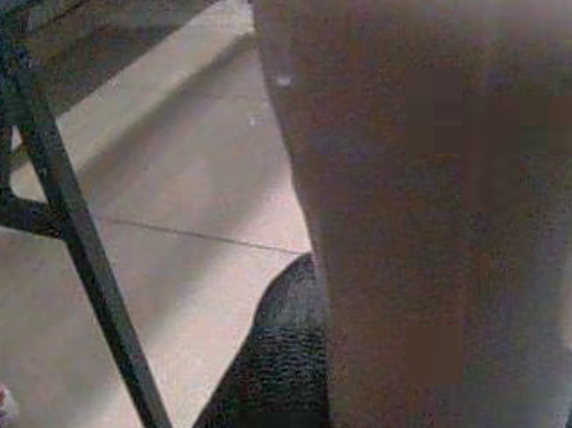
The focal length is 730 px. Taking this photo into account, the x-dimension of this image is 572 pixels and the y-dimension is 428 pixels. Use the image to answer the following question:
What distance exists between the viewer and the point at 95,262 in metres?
0.66

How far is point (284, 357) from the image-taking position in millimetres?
64

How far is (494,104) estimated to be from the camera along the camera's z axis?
0.148 ft

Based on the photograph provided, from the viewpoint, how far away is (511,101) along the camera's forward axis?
45mm

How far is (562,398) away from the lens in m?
0.05

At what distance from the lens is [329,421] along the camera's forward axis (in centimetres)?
6.1

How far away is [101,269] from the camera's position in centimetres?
67.1

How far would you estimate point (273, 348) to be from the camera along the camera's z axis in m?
0.07
